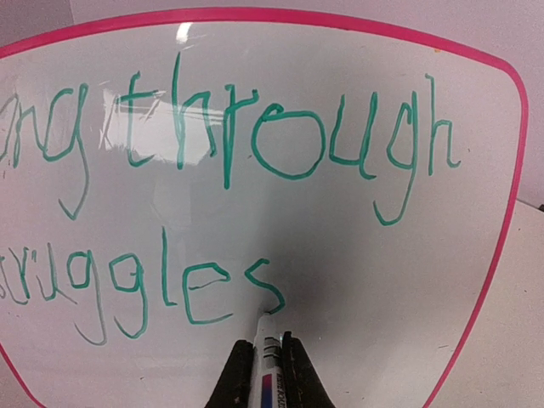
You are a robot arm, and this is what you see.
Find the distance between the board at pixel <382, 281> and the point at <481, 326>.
Around 111mm.

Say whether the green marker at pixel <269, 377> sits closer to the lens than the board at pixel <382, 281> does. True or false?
True.

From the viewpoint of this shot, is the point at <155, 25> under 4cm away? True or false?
False.

